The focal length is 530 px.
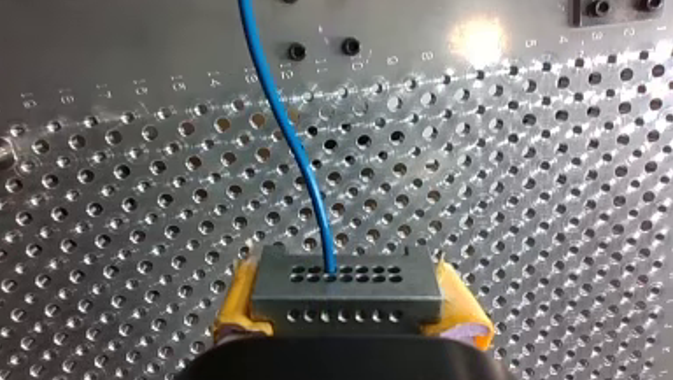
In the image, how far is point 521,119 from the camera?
1.045 feet

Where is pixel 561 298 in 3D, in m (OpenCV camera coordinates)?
(0.152, 0.073, 0.355)

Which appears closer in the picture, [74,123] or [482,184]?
[74,123]

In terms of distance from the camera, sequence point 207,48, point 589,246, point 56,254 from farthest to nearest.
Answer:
1. point 589,246
2. point 56,254
3. point 207,48

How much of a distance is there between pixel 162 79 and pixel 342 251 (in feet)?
0.479

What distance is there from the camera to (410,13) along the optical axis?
11.62 inches

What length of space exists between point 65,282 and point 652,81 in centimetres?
37.4

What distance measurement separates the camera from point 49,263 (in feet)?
1.031

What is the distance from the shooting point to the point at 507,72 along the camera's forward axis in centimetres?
31.0

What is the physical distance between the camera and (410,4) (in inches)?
11.58

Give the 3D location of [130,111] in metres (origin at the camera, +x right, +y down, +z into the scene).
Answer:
(-0.114, -0.044, 0.295)

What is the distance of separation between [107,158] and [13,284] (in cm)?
10.0

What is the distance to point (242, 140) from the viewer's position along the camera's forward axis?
12.09 inches

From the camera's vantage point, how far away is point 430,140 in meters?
0.316

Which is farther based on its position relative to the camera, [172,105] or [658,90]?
[658,90]

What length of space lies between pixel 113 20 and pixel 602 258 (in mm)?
330

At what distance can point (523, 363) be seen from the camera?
36.7cm
